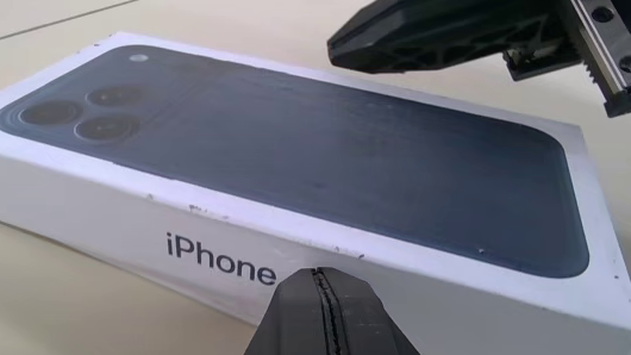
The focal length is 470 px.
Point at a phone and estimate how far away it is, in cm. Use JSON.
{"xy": [460, 184], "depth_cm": 12.3}
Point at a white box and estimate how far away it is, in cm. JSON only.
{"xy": [548, 338], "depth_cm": 9.5}
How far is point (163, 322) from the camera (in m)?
0.134
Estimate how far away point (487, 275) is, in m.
0.096
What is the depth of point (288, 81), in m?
0.166
